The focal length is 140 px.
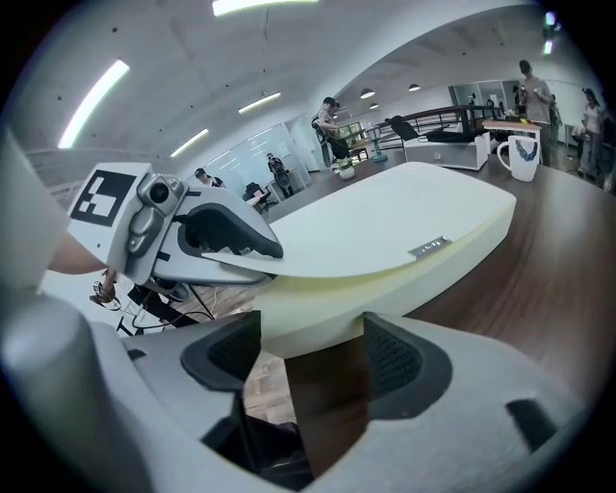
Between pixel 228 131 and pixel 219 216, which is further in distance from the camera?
pixel 228 131

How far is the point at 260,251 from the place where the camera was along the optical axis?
0.382 ft

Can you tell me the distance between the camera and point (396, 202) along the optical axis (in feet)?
0.45

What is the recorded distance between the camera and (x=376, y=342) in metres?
0.07

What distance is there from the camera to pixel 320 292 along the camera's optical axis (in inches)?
4.49

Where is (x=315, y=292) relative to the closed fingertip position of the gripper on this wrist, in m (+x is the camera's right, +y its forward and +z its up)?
(0.012, 0.010, 0.011)

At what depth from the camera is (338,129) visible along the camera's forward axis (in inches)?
73.96

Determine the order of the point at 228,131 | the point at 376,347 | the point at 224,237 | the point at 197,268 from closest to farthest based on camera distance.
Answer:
the point at 376,347
the point at 197,268
the point at 224,237
the point at 228,131

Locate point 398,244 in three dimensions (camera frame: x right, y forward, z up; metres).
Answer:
(0.080, 0.117, -0.002)

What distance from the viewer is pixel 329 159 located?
2245 mm

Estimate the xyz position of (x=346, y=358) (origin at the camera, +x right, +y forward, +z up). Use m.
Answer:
(0.034, 0.110, -0.108)

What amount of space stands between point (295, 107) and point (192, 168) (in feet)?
13.10

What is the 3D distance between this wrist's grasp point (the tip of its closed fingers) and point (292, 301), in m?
0.02

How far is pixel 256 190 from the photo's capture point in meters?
4.59

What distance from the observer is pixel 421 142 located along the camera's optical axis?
0.34 m

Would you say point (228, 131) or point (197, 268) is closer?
point (197, 268)

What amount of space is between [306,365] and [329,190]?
0.55m

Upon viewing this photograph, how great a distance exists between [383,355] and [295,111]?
5.67 meters

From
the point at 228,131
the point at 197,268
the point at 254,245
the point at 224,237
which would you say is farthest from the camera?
the point at 228,131

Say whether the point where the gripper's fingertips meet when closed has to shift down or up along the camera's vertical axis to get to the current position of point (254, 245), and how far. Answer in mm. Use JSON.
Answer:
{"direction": "up", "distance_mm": 50}

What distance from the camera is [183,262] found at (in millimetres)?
85

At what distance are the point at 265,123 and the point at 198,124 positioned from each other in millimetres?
2122

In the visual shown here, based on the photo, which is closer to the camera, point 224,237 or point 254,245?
point 254,245

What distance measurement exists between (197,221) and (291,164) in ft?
16.92

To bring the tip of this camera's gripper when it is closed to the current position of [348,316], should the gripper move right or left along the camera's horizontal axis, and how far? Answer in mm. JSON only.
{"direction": "right", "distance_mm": 36}

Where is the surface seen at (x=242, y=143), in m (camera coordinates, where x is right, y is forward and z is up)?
(-2.148, 3.875, 3.131)

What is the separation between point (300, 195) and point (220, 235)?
0.59 metres
